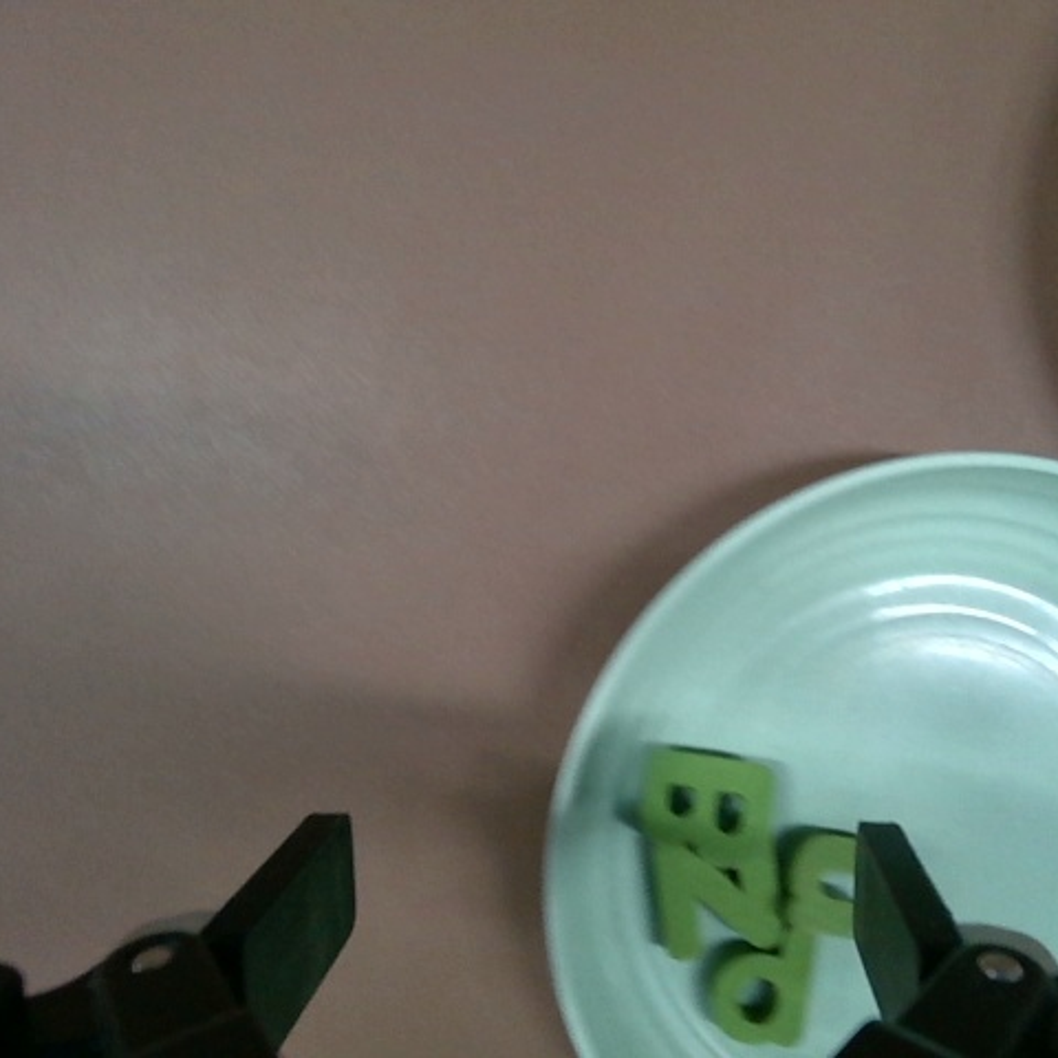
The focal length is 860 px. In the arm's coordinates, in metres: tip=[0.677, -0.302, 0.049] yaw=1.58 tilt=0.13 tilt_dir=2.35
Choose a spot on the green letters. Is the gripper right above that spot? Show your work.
Green letters: at (724, 884)
Where the gripper would land: (601, 804)
Offset right in the image ≈ 0.030 m
Offset up in the image ≈ -0.022 m
Image right, in the arm's axes = (cos(yaw), sin(yaw)) = (cos(1.58), sin(1.58)) = (-0.009, 1.000)
Image up, in the arm's axes = (-sin(yaw), cos(yaw)) = (-1.000, -0.009)
Move = offset right × image right + offset up × image up = 0.030 × (-0.009, 1.000) + (-0.022) × (-1.000, -0.009) = (0.022, 0.030) m
Goal = tip + move = (0.677, -0.302) + (0.022, 0.030) = (0.699, -0.272) m
Distance to move = √(0.022² + 0.030²) = 0.037 m
Lined up (within 0.02 m)? 0.037 ≥ 0.02, so no
